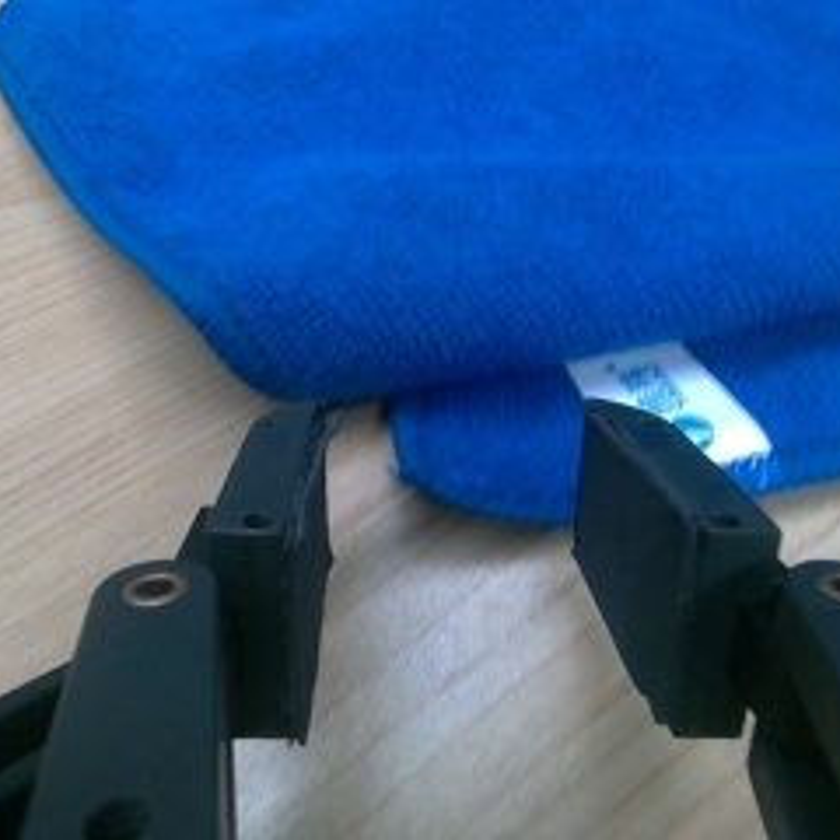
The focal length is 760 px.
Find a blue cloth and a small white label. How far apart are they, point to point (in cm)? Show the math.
Blue cloth: pixel (442, 194), depth ≈ 13.7 cm
Small white label: pixel (656, 376), depth ≈ 11.5 cm
Offset across the image ≈ 4.6 cm
Depth offset = 13.7 - 11.5 = 2.2 cm
Total distance = √(offset across the image² + depth offset²) = √(4.6² + 2.2²) = 5.1 cm
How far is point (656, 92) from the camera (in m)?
0.166
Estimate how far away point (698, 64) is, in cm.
17.0
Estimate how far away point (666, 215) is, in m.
0.132
